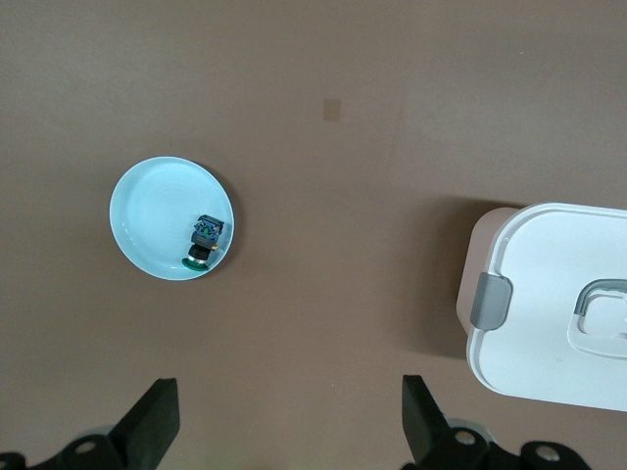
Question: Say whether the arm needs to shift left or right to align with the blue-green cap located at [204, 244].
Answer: left

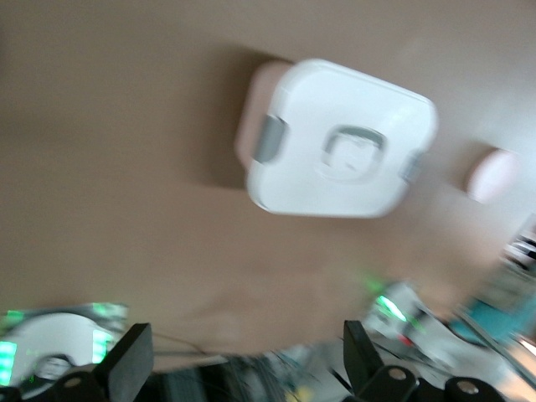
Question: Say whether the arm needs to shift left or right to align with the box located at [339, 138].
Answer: right

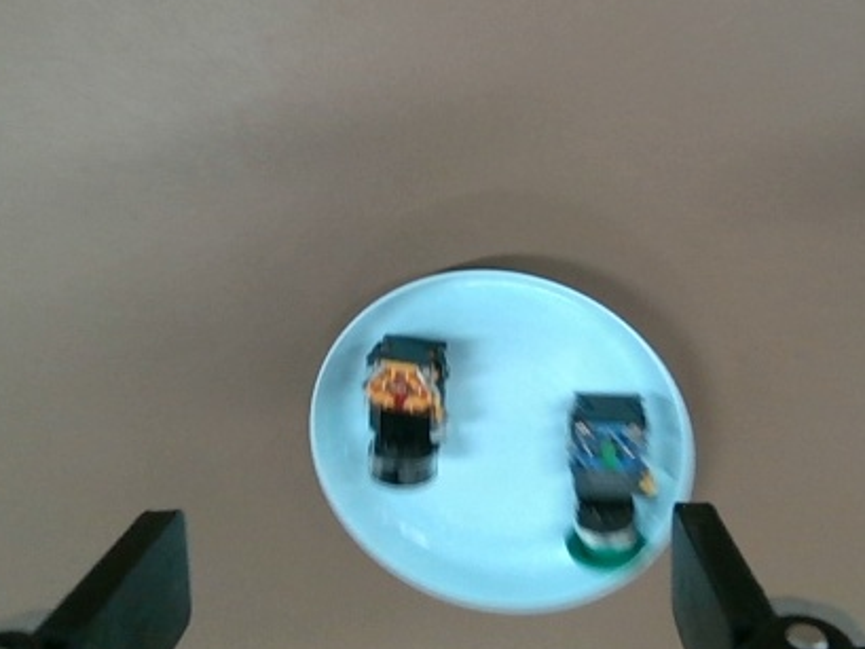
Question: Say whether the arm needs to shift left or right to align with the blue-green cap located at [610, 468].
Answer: right

